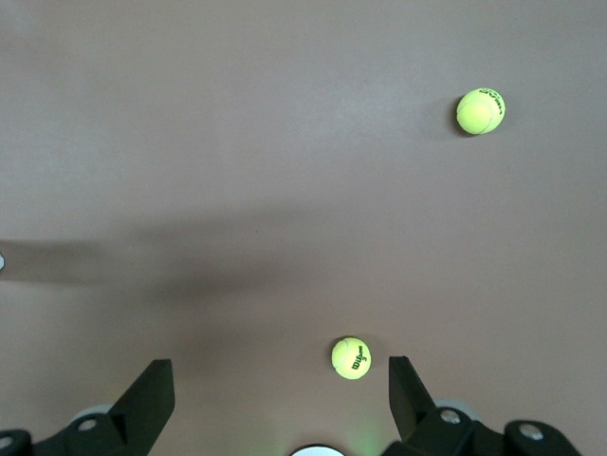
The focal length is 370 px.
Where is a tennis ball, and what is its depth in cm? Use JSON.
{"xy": [351, 357], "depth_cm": 61.7}
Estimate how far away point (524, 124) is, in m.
0.59
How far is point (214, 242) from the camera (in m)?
0.64
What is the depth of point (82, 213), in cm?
63.1
